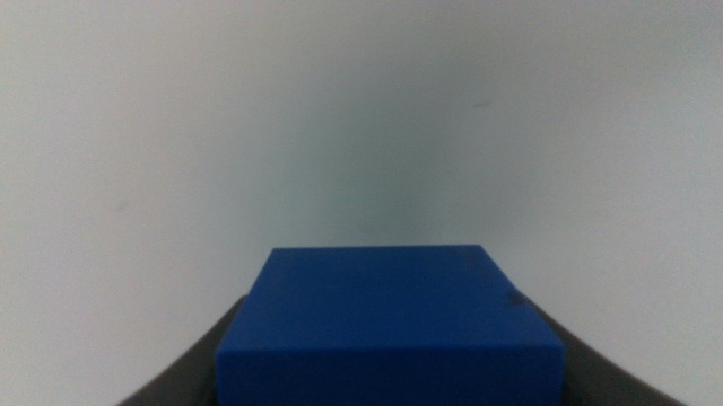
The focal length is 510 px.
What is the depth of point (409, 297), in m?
0.10
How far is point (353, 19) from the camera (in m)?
0.16
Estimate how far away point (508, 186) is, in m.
0.17
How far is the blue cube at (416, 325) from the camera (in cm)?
9.5
